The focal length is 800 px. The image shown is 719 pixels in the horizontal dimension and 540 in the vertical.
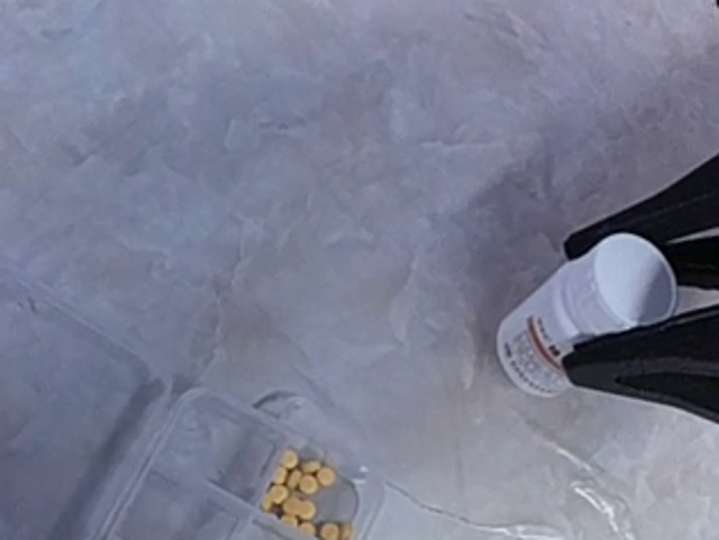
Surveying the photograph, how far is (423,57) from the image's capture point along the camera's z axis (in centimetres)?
31.5

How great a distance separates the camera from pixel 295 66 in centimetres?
29.4

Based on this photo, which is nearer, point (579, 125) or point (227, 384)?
point (227, 384)

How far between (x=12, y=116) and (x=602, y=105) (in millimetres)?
242

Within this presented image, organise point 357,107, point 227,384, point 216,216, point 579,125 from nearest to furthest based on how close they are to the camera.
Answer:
point 227,384 < point 216,216 < point 357,107 < point 579,125

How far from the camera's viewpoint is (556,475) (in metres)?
0.261

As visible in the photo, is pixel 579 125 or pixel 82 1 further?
pixel 579 125

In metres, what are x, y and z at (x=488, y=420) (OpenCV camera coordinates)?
(0.043, 0.050, 0.261)

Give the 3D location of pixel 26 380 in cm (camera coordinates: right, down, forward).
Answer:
(-9.7, 3.3, 22.0)

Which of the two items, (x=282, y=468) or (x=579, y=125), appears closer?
(x=282, y=468)

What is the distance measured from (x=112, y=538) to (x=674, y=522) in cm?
19.4

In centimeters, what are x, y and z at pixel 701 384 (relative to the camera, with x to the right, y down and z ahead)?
(9.6, 3.2, 21.0)

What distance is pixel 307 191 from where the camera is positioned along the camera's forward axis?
274mm

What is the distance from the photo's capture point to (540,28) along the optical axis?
1.132 ft

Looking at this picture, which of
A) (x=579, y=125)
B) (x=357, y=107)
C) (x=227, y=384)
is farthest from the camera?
(x=579, y=125)

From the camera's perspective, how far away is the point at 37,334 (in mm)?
226

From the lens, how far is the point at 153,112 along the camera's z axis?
268mm

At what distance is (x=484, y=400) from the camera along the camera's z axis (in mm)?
263

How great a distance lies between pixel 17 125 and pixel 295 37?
112 mm

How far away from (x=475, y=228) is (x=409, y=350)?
5.6 centimetres

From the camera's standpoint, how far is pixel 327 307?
0.259 meters

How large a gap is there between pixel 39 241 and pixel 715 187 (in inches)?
7.94

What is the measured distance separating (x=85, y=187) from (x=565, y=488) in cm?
18.9
